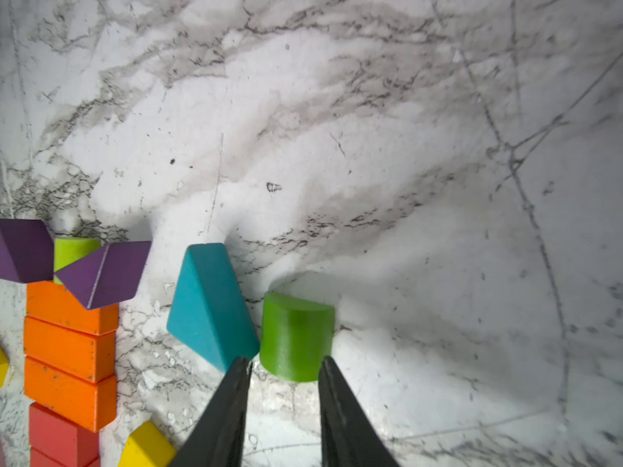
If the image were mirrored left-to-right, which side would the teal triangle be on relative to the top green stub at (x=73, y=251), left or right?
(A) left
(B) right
A
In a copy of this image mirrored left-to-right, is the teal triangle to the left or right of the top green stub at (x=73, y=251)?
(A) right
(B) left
B
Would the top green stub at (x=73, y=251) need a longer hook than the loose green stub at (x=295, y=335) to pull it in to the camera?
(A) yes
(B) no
A
